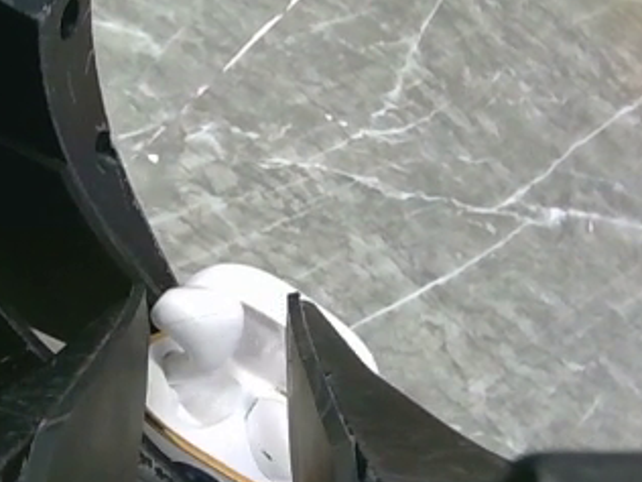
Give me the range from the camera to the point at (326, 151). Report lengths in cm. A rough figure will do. 51 cm.
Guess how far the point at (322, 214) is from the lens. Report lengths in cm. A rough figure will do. 50 cm.
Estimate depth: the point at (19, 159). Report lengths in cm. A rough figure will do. 15 cm.
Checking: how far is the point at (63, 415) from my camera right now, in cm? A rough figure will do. 9 cm.
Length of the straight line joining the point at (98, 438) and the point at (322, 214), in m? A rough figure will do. 0.40 m.
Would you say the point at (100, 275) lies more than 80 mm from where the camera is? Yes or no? Yes.
